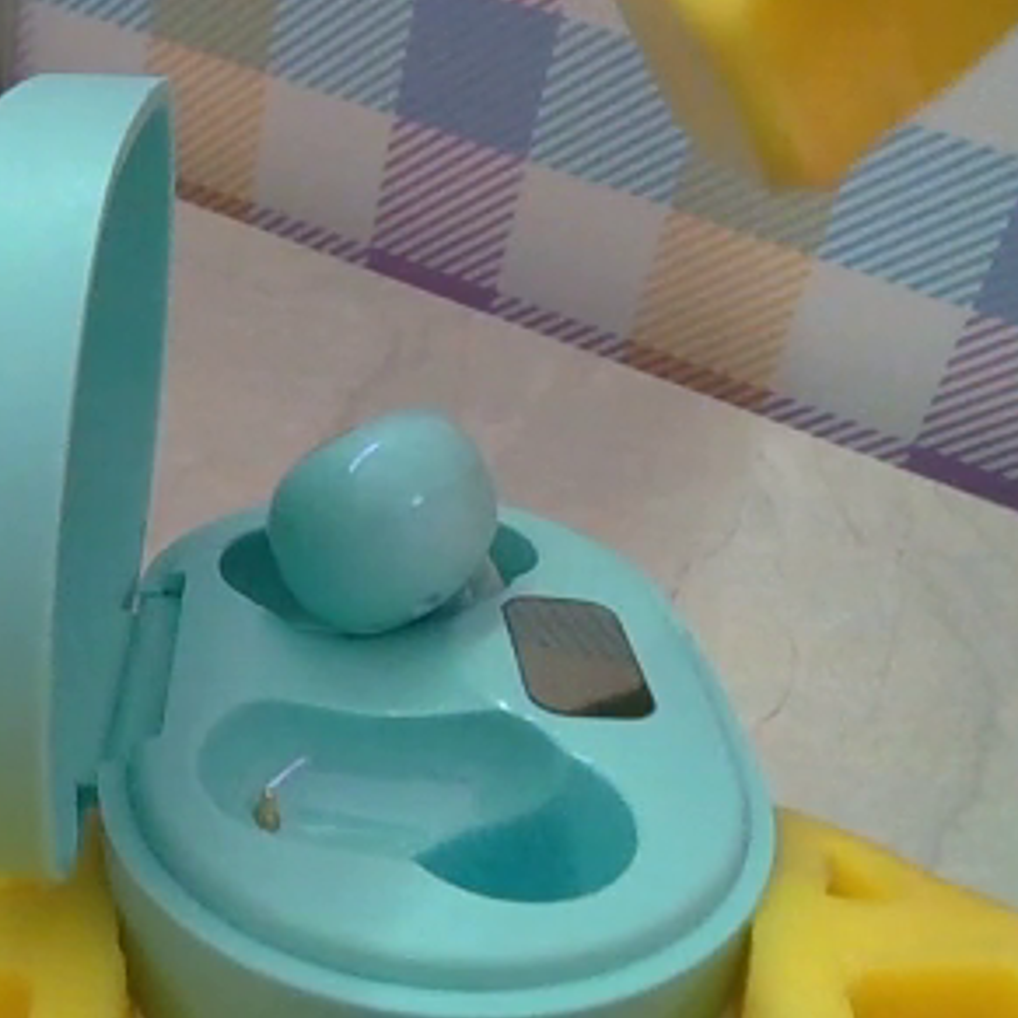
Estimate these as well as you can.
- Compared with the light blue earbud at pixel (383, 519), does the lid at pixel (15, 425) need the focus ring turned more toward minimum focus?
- Yes
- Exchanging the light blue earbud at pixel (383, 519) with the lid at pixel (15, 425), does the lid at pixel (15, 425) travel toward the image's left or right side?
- Right
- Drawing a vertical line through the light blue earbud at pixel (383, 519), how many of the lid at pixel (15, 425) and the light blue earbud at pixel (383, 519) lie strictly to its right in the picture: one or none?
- None
